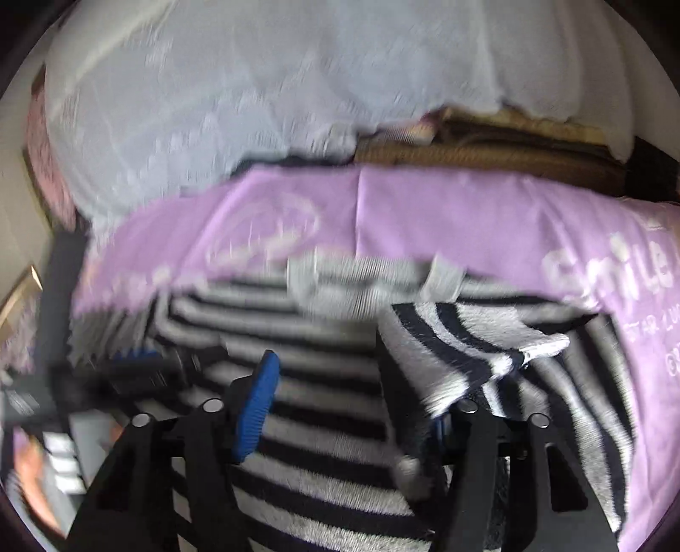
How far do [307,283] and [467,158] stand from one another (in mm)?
414

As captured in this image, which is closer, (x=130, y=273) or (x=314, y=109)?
(x=130, y=273)

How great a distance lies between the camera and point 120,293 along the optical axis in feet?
0.963

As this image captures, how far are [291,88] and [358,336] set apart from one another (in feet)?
1.645

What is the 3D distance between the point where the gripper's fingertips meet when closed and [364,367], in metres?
0.048

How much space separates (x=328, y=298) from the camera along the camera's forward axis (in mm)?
223

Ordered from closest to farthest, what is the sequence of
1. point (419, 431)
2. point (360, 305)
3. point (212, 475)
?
1. point (212, 475)
2. point (419, 431)
3. point (360, 305)

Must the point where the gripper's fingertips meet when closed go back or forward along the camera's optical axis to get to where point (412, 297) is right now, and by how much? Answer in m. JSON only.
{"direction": "forward", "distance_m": 0.077}

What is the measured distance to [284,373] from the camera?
7.03 inches

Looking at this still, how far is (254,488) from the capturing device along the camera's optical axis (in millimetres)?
115

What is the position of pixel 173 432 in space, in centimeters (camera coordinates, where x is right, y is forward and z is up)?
(-5.5, 6.3, -4.7)

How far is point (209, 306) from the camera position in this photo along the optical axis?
24.3cm

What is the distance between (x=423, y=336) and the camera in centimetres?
13.2

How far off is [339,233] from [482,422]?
25.1 cm

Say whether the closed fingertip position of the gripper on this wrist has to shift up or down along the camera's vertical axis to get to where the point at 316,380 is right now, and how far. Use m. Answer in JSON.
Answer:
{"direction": "down", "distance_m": 0.025}

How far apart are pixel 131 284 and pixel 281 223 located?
0.257 metres

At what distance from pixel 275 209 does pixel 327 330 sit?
227mm

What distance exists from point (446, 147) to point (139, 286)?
0.591 metres

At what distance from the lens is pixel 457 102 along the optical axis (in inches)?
13.40

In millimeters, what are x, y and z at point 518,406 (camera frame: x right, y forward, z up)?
(107, 121, -71)

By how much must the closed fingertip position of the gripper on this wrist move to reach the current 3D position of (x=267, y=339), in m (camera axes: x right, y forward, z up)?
(-0.061, 0.075, -0.004)

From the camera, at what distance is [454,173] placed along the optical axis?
0.319 meters

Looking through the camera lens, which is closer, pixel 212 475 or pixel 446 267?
pixel 212 475

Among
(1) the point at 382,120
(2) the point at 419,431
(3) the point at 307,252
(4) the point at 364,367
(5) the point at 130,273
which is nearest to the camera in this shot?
(2) the point at 419,431

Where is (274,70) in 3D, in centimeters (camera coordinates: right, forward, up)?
(-13.7, 37.9, 44.4)

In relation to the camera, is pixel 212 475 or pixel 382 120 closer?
pixel 212 475

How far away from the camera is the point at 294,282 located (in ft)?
0.806
